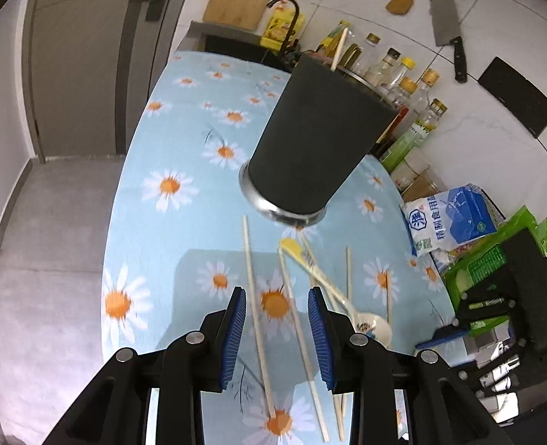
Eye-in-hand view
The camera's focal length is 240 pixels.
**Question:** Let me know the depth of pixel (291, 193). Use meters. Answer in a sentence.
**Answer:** Pixel (291, 193) has a depth from the camera of 0.244 m.

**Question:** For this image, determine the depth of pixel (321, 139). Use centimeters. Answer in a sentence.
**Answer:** Relative to the camera, pixel (321, 139) sits at a depth of 19.4 cm.

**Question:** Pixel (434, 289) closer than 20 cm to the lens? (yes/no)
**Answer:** No.

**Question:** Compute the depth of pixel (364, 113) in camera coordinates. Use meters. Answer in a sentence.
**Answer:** From the viewpoint of this photo, pixel (364, 113) is 0.168 m away.

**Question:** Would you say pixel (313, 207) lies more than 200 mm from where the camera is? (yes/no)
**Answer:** Yes.

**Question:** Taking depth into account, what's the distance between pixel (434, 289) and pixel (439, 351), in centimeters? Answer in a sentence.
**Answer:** The straight-line distance between pixel (434, 289) and pixel (439, 351) is 10.6 cm.

